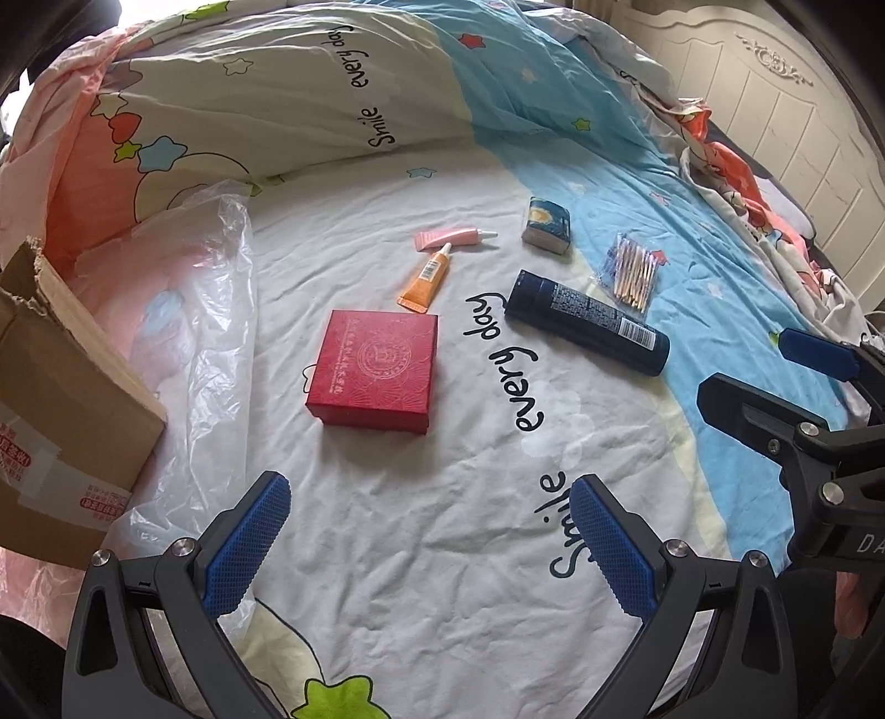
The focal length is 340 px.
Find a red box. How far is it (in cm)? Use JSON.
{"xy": [373, 373], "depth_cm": 18.9}
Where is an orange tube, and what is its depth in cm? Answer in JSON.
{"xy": [419, 293], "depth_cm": 25.6}
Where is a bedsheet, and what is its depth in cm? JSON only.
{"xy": [428, 577], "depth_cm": 17.0}
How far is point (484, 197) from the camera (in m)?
0.332
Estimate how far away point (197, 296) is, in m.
0.243
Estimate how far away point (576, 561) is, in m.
0.173
